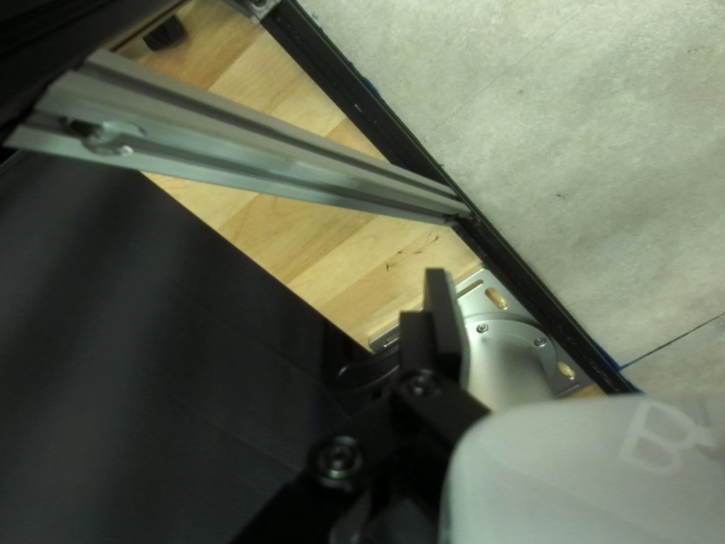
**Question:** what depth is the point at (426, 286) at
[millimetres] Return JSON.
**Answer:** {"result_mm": 136}

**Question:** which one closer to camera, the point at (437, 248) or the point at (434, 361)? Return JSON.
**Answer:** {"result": "point at (434, 361)"}

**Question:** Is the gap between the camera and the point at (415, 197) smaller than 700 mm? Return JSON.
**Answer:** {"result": true}

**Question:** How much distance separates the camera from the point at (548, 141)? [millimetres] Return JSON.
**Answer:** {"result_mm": 368}

